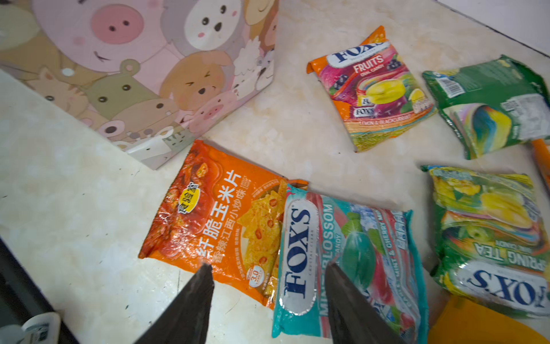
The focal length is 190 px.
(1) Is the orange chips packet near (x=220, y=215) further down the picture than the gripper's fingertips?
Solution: No.
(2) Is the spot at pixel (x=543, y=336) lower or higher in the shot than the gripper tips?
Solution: In the shot, the spot at pixel (x=543, y=336) appears lower than the gripper tips.
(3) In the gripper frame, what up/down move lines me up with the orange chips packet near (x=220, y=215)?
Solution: The gripper should go 5.2 cm down.
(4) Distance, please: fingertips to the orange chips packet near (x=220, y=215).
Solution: My estimate: 12.8 cm.
